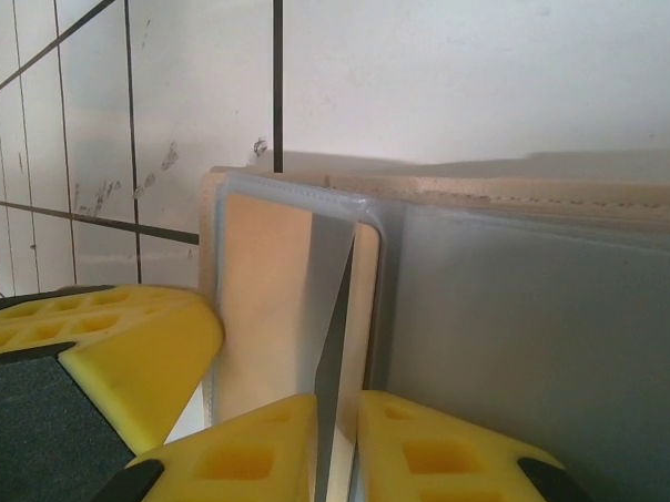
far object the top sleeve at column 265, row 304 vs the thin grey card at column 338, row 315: top sleeve
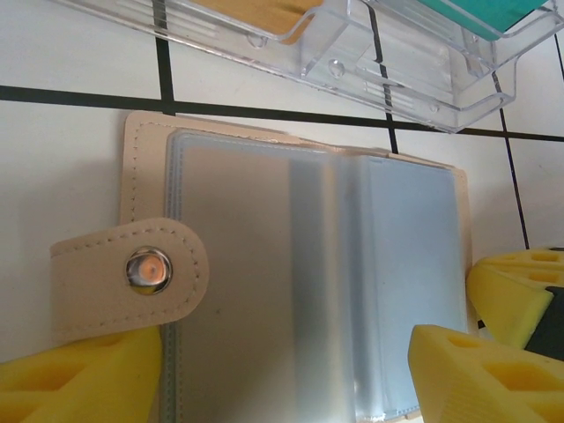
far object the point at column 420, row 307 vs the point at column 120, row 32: point at column 420, row 307
